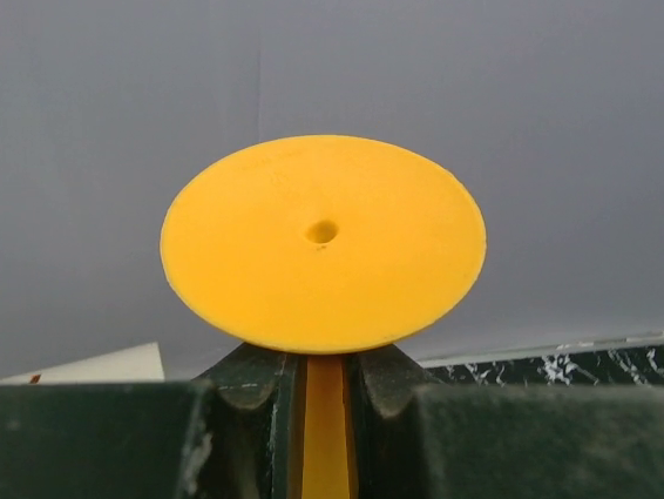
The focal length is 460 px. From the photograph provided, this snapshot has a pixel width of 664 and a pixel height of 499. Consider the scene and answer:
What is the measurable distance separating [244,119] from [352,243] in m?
0.43

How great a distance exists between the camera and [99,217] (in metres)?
0.54

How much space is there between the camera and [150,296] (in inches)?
24.53

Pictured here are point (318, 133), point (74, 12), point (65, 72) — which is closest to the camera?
point (74, 12)

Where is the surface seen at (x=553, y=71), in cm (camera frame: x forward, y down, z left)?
(52.0, -20.4, -25.3)

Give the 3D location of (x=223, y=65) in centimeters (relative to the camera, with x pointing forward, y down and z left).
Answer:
(46.7, -18.8, 11.1)

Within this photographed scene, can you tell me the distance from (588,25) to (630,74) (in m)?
0.09

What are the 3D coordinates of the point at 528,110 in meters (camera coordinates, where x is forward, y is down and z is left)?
(0.546, -0.166, -0.235)

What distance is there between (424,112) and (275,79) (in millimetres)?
175

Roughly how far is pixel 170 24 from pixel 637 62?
20.35 inches

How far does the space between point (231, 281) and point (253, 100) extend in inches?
17.08

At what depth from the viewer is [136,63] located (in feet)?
1.48

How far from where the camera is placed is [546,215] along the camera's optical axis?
0.65 m

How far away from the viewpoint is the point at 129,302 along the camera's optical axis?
2.042 feet

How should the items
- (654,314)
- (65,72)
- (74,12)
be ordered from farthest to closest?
(654,314), (65,72), (74,12)

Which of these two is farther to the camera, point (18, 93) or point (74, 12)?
point (18, 93)

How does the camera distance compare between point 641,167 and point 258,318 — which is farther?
point 641,167

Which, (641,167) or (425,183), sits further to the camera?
(641,167)

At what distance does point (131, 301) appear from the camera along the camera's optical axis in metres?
0.62

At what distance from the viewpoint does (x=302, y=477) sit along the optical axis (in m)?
0.11

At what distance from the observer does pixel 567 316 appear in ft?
2.56

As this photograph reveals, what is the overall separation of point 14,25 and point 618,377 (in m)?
0.93

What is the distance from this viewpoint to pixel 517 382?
0.73m
